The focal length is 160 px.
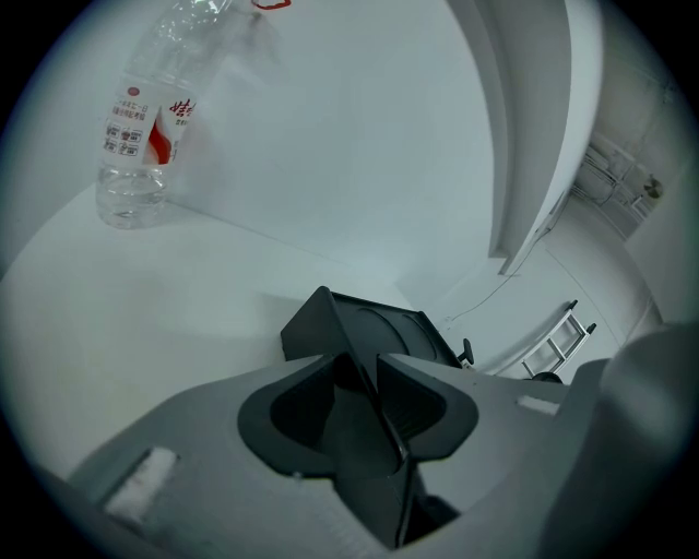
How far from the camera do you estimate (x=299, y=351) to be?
0.124 metres

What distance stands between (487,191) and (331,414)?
2.377 feet

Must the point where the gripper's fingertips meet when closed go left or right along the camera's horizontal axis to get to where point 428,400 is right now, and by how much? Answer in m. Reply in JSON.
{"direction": "right", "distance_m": 0.024}

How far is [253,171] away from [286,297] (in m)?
0.176

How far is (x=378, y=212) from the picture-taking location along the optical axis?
0.332 meters

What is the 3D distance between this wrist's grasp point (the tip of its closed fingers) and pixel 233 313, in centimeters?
12.8

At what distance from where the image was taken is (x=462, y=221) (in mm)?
509

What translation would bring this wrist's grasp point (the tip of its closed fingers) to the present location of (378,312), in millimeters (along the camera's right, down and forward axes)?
(20, -16, 56)

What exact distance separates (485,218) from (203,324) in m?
0.905

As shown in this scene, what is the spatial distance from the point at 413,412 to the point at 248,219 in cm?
29.4

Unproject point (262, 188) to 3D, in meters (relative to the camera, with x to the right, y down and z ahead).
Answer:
(-0.126, -0.126, 0.203)

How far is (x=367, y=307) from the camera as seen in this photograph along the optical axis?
160mm

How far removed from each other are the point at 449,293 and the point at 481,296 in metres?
0.621

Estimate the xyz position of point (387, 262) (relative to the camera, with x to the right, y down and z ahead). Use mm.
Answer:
(109, -42, 493)

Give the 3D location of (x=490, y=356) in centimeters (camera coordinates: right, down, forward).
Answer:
(144.6, 83.3, 130.7)

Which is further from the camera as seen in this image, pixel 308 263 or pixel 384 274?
pixel 384 274

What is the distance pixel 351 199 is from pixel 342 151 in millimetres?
86

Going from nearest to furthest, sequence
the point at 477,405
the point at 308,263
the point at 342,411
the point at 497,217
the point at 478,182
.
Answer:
the point at 477,405
the point at 342,411
the point at 308,263
the point at 478,182
the point at 497,217

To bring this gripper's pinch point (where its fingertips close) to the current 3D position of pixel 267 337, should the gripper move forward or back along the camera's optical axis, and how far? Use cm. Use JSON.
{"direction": "forward", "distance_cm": 3.9}

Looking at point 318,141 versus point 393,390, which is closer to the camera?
point 393,390

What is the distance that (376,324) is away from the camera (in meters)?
0.150

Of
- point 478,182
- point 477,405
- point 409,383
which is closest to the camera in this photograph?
point 477,405

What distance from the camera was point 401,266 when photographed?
55.2 centimetres

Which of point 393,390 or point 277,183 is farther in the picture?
point 277,183

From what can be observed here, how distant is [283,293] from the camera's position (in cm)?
21.0

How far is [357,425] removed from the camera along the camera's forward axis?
84 mm

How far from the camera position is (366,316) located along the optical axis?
0.150 m
